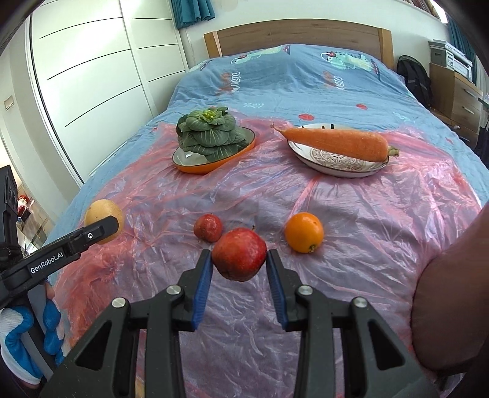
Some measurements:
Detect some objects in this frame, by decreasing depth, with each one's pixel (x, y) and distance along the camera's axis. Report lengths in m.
1. green leafy vegetable: [213, 133], 0.316 m
2. orange plate: [204, 168], 0.306 m
3. white patterned plate: [335, 164], 0.268 m
4. orange carrot: [364, 146], 0.237 m
5. small red fruit: [208, 227], 0.211 m
6. orange fruit: [304, 232], 0.171 m
7. small red fruit: [239, 255], 0.105 m

